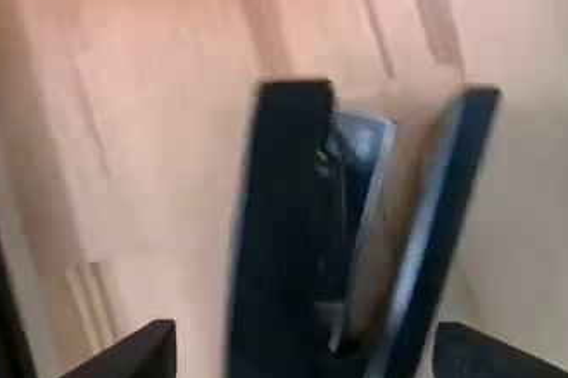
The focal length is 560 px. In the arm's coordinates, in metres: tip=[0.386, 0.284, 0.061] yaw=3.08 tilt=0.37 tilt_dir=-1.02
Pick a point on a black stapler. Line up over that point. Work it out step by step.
Black stapler: at (337, 306)
Where the gripper would land: (326, 338)
Offset right in the picture ≈ 0.003 m
Offset up in the picture ≈ 0.007 m
Picture right, in the arm's axes = (cos(yaw), sin(yaw)) = (cos(3.08), sin(3.08)) = (-0.998, 0.062)
Picture up, in the arm's axes = (-sin(yaw), cos(yaw)) = (-0.062, -0.998)
Move = offset right × picture right + offset up × picture up = 0.003 × (-0.998, 0.062) + 0.007 × (-0.062, -0.998) = (-0.003, -0.007) m
Target = tip + move = (0.386, 0.284) + (-0.003, -0.007) = (0.383, 0.277) m
Distance to move = √((-0.003)² + (-0.007)²) = 0.008 m
Already lined up (within 0.02 m)? 0.008 < 0.02, so yes
